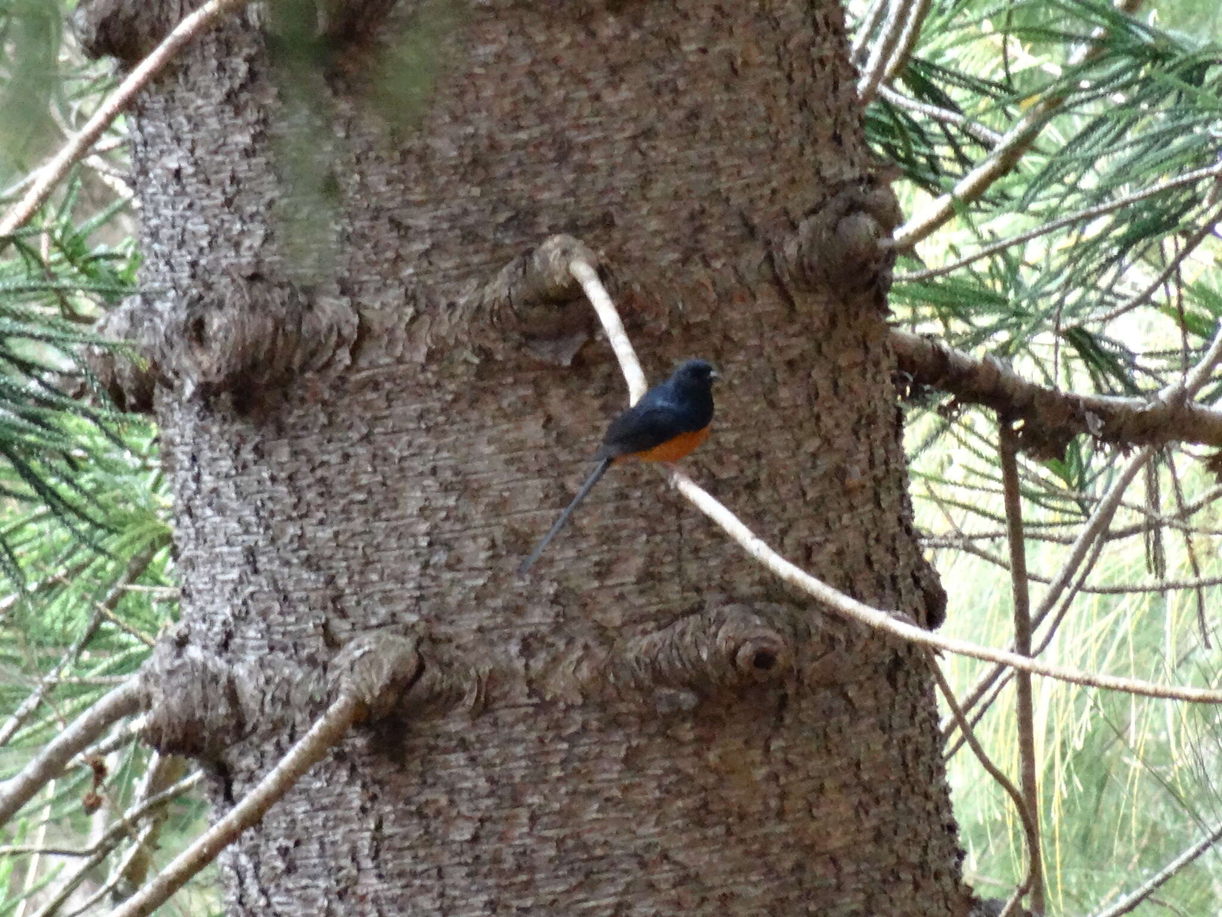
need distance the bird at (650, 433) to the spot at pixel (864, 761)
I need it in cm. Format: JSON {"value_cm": 34}
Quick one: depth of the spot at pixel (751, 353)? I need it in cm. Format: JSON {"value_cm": 161}
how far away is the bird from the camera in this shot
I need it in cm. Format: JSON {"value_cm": 149}
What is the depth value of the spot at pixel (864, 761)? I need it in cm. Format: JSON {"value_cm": 160}
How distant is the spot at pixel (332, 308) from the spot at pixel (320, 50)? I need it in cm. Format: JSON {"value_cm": 21}
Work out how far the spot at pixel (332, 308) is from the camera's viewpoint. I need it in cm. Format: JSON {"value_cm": 158}
